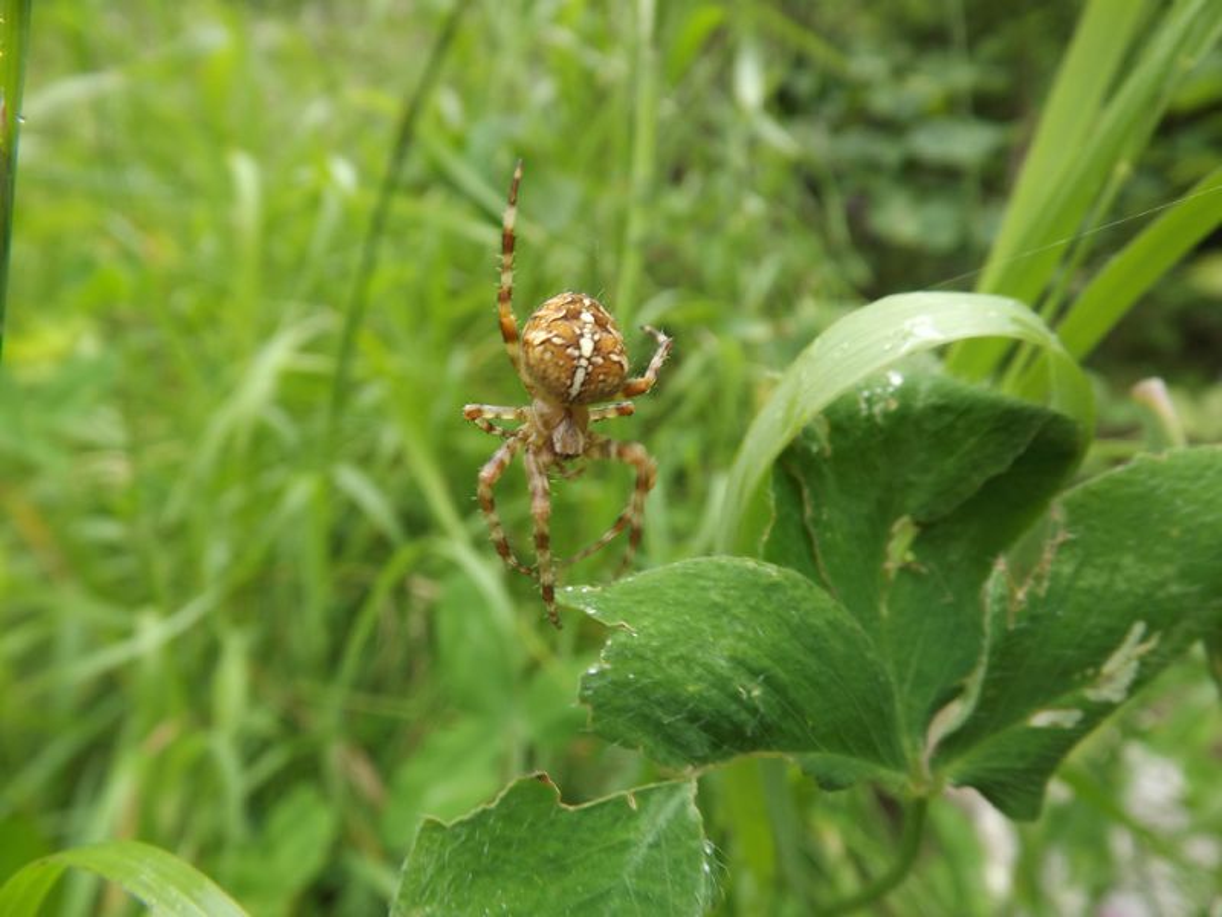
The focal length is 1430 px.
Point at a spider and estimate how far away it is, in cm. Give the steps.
Location: (564, 413)
Endpoints: (518, 161), (559, 624)
Size in pixels = √((559 − 518)² + (624 − 161)²) = 465 px
True size ≈ 4.3 cm
Depth = focal length × true size ÷ size in pixels = 1430 × 4.3 ÷ 465 = 13.2 cm
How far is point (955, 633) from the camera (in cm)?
9.6
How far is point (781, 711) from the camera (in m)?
0.090
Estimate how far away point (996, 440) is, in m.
0.093
